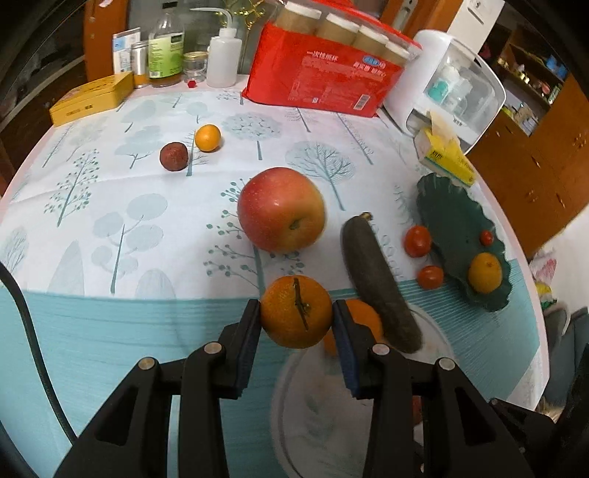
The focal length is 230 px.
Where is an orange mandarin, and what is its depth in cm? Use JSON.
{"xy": [296, 312], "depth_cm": 9.9}
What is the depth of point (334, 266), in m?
0.206
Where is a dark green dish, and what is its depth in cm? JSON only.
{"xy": [452, 220], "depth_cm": 29.8}
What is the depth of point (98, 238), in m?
0.155
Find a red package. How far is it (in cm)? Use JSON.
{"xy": [324, 79], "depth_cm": 30.0}
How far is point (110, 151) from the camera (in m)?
0.207
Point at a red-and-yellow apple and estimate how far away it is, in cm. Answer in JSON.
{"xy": [281, 209], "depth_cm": 15.2}
